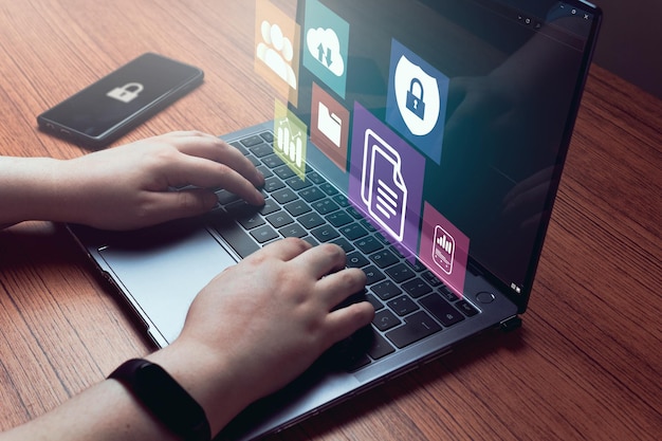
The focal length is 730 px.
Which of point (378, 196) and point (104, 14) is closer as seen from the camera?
point (378, 196)

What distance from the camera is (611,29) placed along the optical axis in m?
1.23

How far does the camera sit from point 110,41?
3.57 ft

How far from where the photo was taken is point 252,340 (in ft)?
1.92

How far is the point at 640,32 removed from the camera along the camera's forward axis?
1189 millimetres

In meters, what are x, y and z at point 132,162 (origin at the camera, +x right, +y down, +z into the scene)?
(-0.21, -0.06, 0.76)

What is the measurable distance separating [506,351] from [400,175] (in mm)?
213

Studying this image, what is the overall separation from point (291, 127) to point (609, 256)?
1.31ft

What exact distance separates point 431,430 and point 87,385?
29 centimetres

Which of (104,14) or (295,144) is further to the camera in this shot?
(104,14)

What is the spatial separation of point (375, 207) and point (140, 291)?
0.86 feet

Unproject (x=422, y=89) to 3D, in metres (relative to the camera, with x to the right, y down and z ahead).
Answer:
(0.09, -0.12, 0.69)

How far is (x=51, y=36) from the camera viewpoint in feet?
3.58

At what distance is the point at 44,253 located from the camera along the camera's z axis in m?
0.74

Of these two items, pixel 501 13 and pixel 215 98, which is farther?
pixel 215 98

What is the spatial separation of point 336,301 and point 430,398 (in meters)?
0.11

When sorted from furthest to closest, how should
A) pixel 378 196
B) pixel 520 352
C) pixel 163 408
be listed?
pixel 378 196 → pixel 520 352 → pixel 163 408

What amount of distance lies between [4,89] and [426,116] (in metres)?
0.61

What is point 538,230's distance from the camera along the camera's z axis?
607 mm

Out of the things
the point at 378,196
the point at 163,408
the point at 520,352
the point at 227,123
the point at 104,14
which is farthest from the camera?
the point at 104,14

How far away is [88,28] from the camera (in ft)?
3.66

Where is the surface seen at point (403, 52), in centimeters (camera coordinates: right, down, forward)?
(7, -16, 70)

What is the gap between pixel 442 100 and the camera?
67 cm
